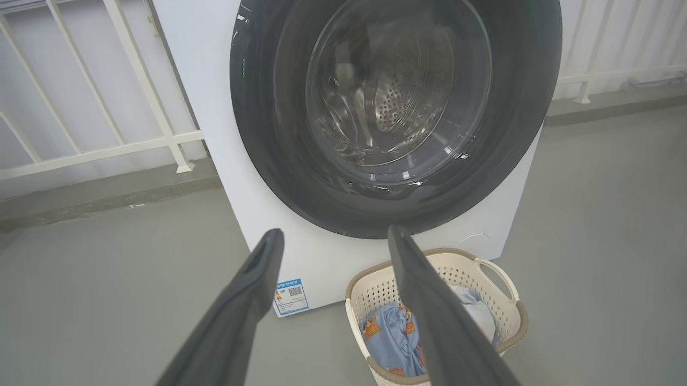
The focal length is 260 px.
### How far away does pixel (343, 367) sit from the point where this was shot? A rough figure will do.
51 centimeters.

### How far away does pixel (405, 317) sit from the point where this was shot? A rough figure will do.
52 centimeters.

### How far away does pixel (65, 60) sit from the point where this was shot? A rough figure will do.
85 centimeters.

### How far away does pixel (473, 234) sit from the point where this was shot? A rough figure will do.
61 centimeters.

